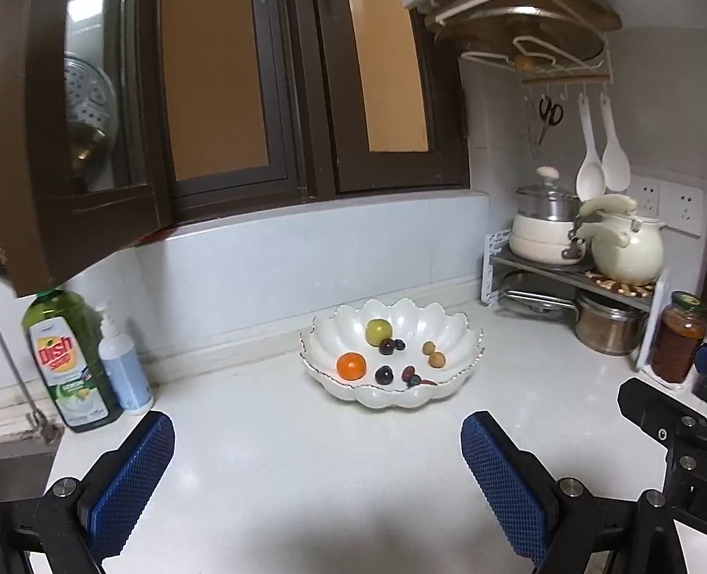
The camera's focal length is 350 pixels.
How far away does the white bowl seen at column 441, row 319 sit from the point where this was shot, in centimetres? Approx. 59.8 cm
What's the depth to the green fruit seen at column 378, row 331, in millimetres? Approx. 595 mm
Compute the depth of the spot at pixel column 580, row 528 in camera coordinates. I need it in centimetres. Approx. 5.1 cm
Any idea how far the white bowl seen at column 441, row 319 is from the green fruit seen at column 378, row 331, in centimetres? Approx. 11.3 cm
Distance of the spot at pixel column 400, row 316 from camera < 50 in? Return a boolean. True
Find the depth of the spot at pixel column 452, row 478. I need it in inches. Approx. 13.0 in
